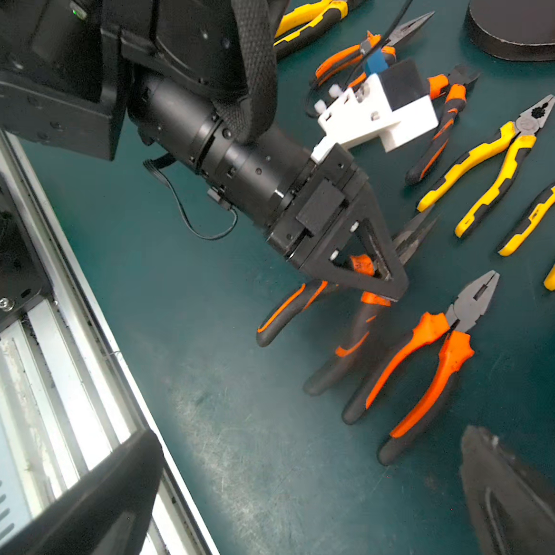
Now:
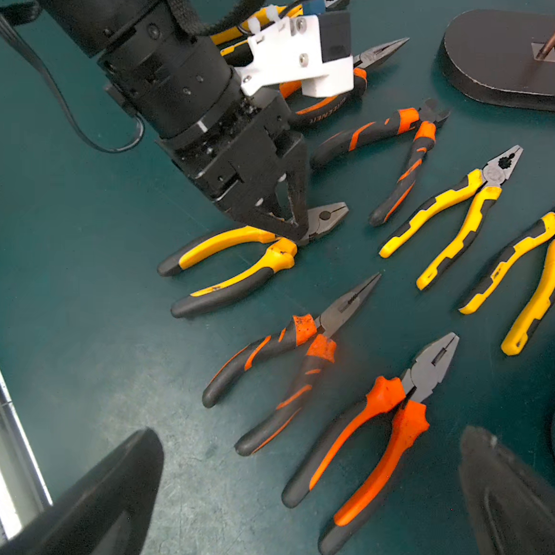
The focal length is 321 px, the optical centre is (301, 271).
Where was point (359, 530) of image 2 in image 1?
[413, 444]
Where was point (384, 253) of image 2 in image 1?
[421, 206]
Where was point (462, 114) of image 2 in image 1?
[492, 73]
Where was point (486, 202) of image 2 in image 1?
[521, 150]
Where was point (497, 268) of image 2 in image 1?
[535, 210]
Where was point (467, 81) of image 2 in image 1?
[495, 42]
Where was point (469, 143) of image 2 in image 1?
[500, 98]
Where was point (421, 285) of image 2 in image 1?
[459, 231]
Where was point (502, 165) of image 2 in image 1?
[535, 115]
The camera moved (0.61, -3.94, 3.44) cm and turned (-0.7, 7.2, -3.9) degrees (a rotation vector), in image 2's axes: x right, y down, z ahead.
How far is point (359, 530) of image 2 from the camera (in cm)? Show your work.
In image 1: (413, 444)
Lens distortion: small, but non-square pixels can throw off triangulation
Depth: about 21.6 cm
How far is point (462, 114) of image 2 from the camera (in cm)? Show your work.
In image 1: (492, 73)
Lens distortion: small, but non-square pixels can throw off triangulation
Depth: about 35.4 cm
